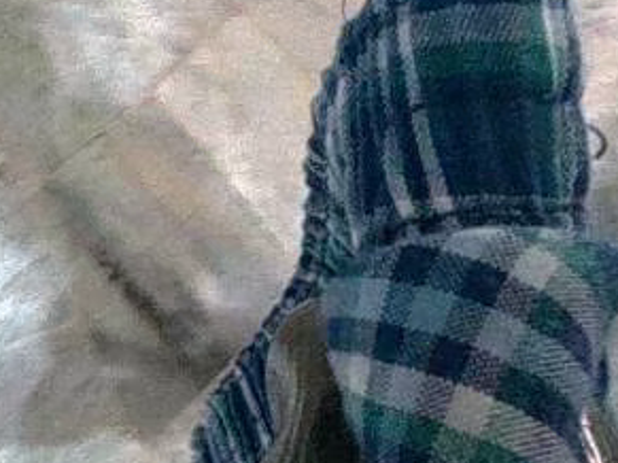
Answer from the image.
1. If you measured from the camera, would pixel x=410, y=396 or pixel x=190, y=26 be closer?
Pixel x=410, y=396
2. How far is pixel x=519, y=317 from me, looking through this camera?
~0.063 meters
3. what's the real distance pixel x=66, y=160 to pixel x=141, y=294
~0.155 meters
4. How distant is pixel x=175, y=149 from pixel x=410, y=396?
~0.855 meters
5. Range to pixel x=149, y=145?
~0.898 meters
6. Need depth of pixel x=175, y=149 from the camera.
~0.901 meters
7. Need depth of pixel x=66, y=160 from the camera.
~0.876 meters
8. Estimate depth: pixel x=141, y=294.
~0.833 meters
